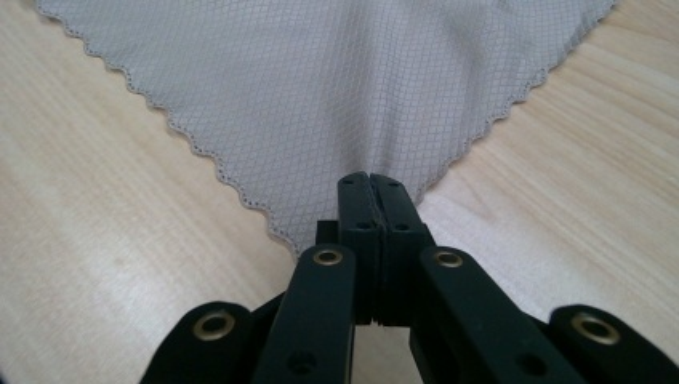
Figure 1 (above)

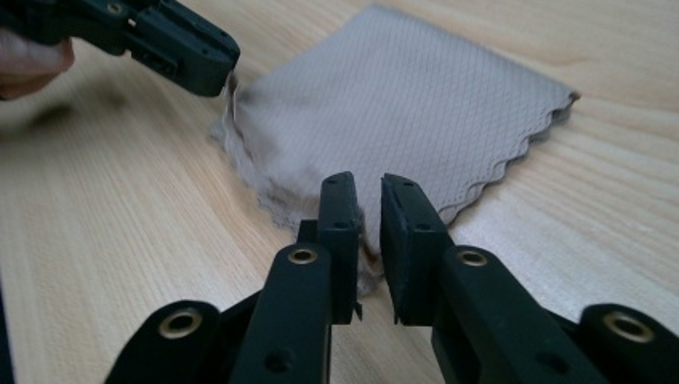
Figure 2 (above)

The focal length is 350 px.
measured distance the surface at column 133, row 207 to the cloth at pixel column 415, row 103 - 14.3 cm
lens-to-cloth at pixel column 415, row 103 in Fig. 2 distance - 16.2 cm
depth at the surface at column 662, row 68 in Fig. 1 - 15.4 cm
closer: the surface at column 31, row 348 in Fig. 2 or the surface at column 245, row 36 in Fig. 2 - the surface at column 31, row 348 in Fig. 2
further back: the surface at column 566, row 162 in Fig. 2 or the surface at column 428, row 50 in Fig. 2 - the surface at column 428, row 50 in Fig. 2
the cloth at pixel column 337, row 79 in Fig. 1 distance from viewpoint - 13.0 cm
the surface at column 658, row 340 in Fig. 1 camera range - 10.7 cm
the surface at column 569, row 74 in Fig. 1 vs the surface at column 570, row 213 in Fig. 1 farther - the surface at column 569, row 74 in Fig. 1
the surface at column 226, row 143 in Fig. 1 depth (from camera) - 11.2 cm
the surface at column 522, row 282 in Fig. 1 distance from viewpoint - 11.3 cm
